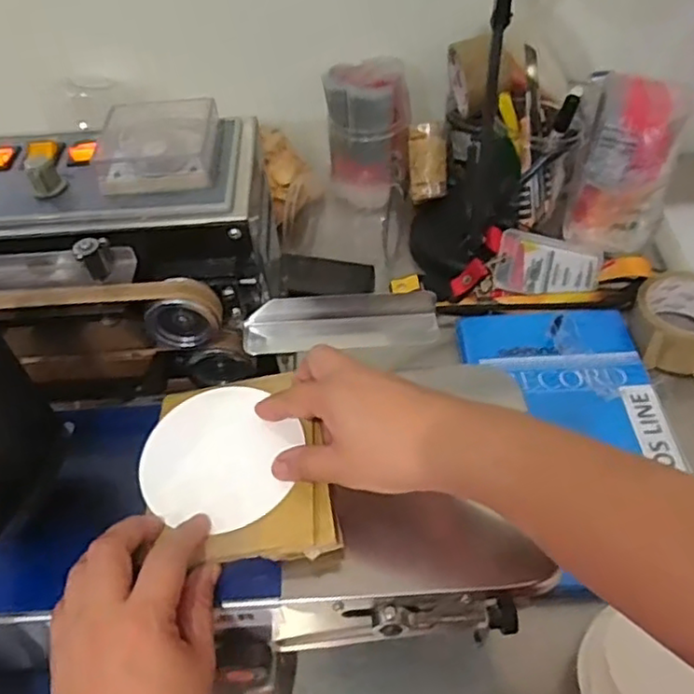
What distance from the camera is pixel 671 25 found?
2.502ft

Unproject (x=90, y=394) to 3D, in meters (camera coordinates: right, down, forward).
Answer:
(-0.182, 0.033, 0.453)

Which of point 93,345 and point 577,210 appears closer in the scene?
point 93,345

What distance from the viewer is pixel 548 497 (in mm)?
288

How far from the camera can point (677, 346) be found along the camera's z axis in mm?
607

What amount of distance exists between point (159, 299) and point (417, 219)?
0.45 meters

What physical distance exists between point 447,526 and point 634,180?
443 millimetres

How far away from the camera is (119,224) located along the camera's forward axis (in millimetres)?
414

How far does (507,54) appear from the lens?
0.69 m

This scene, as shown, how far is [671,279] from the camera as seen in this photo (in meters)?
0.65

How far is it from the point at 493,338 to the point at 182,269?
1.114 ft

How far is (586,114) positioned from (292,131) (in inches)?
16.38

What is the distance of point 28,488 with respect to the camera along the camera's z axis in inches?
14.01

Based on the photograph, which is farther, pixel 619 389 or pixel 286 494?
pixel 619 389

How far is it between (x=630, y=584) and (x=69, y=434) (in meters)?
0.31

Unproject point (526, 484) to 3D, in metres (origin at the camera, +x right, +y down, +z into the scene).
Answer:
(0.081, 0.062, 0.291)

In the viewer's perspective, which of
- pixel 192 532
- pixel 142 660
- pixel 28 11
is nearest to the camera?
pixel 142 660

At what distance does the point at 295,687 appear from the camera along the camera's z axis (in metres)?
0.46

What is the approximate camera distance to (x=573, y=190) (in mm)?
720

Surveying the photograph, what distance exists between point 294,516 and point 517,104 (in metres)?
0.55

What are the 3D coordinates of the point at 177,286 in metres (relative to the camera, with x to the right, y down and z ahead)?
(-0.107, -0.038, 0.405)

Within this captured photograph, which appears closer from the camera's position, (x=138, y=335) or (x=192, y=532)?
(x=192, y=532)

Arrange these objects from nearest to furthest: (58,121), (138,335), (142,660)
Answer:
1. (142,660)
2. (138,335)
3. (58,121)
